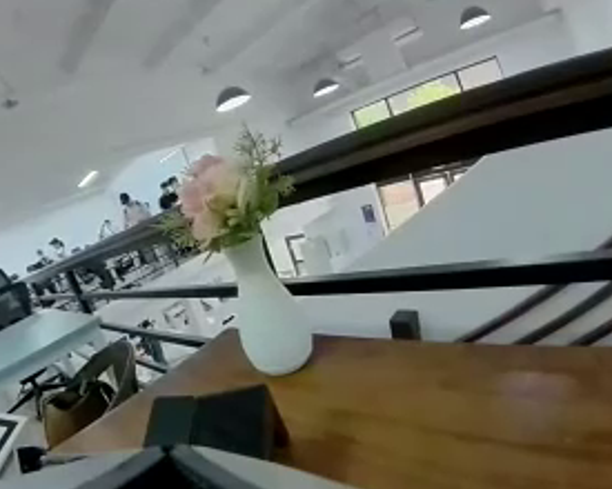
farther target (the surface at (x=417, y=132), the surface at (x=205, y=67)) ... The surface at (x=205, y=67).
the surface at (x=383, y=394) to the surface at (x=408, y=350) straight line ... 4.6 in.
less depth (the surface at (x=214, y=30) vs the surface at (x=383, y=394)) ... The surface at (x=383, y=394).
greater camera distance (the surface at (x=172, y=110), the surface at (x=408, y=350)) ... The surface at (x=172, y=110).
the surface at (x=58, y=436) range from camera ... 33.9 in.
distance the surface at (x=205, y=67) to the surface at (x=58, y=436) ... 247.7 in.
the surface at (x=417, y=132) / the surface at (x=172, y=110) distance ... 229.0 in.
